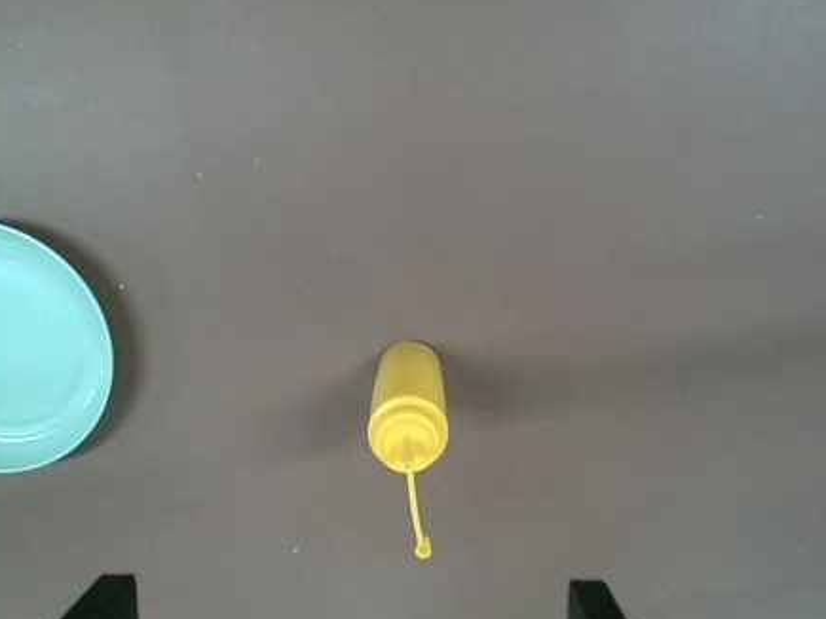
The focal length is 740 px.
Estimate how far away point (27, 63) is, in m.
0.52
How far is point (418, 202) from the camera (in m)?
0.54
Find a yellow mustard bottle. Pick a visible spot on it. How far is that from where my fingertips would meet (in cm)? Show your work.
Where the fingertips would meet: pixel (359, 595), depth ~ 16.4 cm
Yellow mustard bottle: pixel (409, 405), depth ~ 43.9 cm
Ahead = object depth - fingertip depth = 43.9 - 16.4 = 27.5 cm
Right of the fingertips ~ 1.2 cm
Down from the fingertips ~ -1.4 cm
Straight-line distance = sqrt(ahead**2 + right**2 + down**2) = sqrt(27.5**2 + 1.2**2 + (-1.4)**2) = 27.6 cm
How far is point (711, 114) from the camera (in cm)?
52.0
